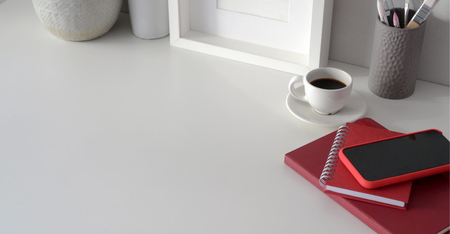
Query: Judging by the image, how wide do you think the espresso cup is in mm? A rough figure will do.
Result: Around 71 millimeters, I'd say.
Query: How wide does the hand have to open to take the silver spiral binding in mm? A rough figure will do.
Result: 14 millimeters or so.
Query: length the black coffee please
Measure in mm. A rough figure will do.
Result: My estimate is 58 millimeters.
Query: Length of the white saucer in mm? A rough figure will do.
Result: It's 121 millimeters long.
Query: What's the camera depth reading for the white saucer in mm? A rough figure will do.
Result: I'd say 914 millimeters.
